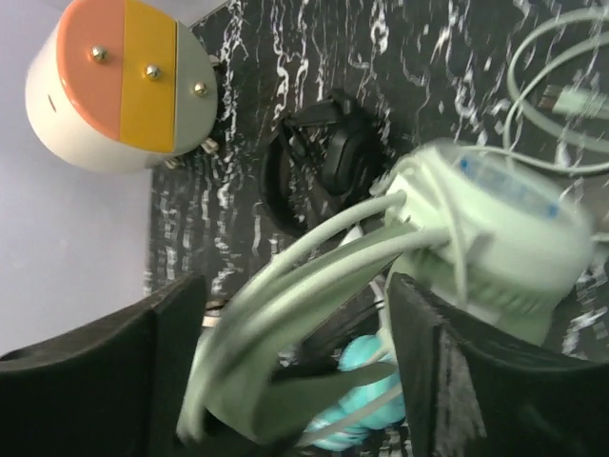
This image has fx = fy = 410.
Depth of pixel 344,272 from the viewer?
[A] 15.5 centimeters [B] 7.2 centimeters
[A]
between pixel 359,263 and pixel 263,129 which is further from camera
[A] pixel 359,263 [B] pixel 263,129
[B]
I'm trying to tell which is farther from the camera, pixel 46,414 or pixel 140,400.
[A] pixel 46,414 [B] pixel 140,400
[B]
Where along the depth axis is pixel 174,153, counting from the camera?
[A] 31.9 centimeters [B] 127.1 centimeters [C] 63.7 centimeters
[C]
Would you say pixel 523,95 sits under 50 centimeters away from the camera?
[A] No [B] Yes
[B]
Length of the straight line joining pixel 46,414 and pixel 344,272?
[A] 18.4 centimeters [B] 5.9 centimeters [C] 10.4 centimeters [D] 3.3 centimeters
[C]
